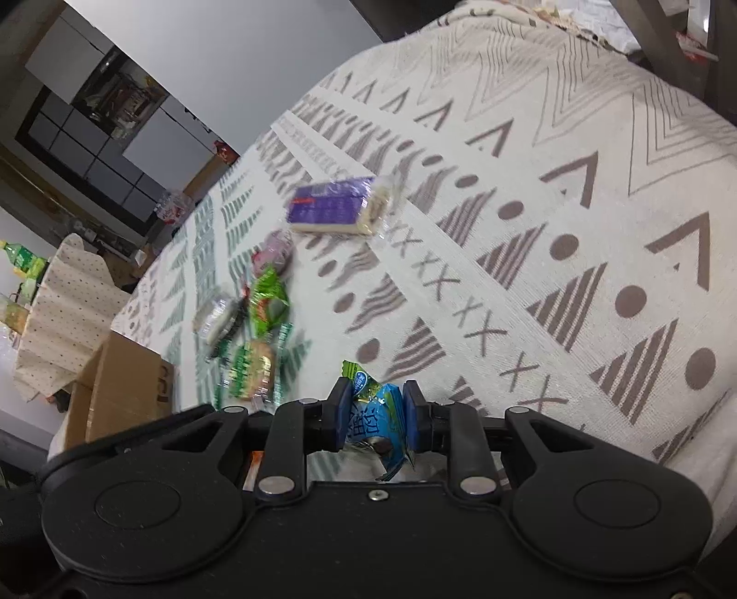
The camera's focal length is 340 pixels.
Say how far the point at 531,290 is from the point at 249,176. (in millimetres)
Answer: 480 mm
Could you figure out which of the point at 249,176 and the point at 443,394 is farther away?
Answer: The point at 249,176
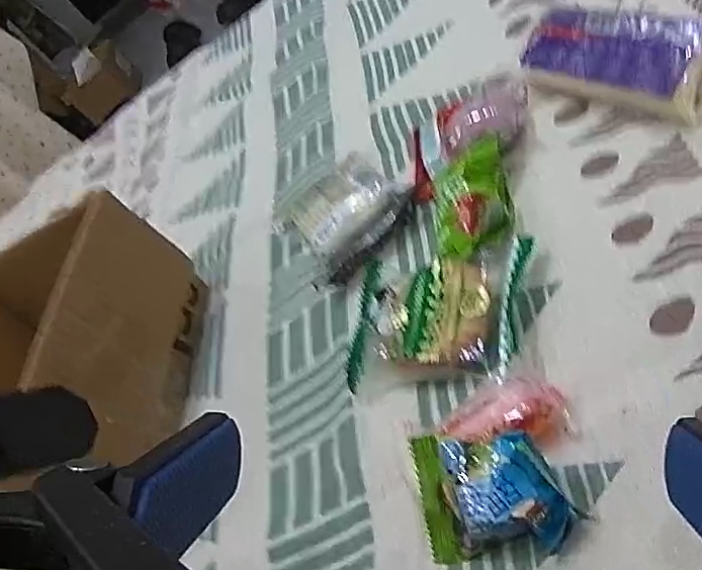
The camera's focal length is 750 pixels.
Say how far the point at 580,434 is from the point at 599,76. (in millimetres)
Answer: 170 mm
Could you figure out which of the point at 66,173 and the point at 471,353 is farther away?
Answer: The point at 66,173
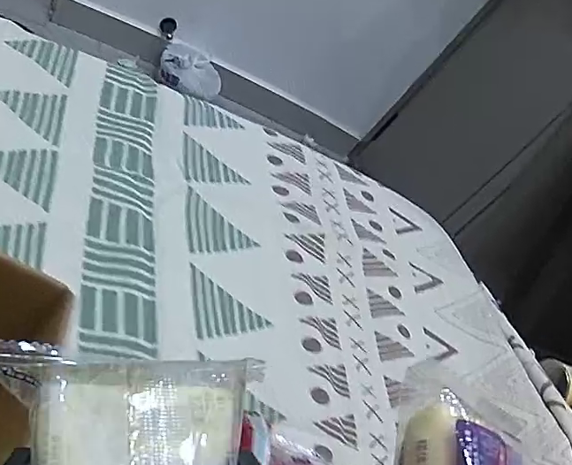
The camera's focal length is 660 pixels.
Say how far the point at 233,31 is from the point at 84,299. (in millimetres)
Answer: 1317 mm
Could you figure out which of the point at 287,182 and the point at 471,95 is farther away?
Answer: The point at 471,95
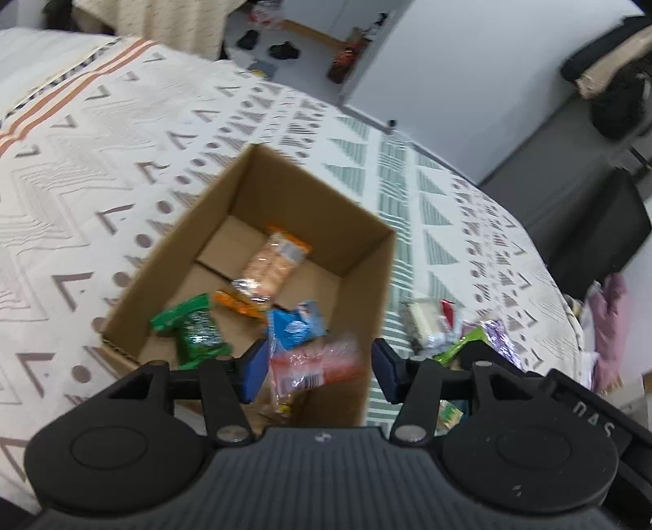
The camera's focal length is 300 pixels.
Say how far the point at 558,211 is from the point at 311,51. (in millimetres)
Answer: 2004 mm
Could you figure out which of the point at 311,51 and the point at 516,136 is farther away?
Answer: The point at 311,51
